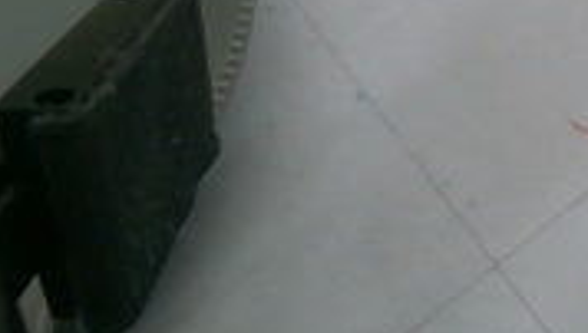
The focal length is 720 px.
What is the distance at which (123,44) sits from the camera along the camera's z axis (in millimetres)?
89

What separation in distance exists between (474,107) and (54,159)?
112mm

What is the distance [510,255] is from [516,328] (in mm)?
15

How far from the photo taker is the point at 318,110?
168 mm

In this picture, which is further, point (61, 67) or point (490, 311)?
point (490, 311)

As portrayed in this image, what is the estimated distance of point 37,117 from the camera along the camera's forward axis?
78 mm

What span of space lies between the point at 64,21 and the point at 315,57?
0.059 meters

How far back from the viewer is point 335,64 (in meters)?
0.172

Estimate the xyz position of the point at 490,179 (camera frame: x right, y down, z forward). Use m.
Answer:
(0.045, 0.003, 0.161)

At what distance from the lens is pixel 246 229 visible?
0.520 feet

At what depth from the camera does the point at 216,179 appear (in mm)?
162

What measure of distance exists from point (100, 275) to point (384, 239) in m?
0.083

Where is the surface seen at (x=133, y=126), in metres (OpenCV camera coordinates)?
(-0.018, -0.005, 0.087)

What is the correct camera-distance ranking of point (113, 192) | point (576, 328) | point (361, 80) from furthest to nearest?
point (361, 80) → point (576, 328) → point (113, 192)

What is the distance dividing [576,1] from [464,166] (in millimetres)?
57

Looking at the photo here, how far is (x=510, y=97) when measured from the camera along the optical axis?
16.8 centimetres

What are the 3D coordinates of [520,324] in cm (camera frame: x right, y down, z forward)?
(4.8, 3.4, 15.0)

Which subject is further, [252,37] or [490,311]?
[252,37]

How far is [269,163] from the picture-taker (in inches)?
6.44

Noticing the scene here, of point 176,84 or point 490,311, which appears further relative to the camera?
point 490,311

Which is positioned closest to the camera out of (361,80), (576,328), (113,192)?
(113,192)

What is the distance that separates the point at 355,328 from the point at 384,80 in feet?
0.188

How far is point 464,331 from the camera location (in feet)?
0.492
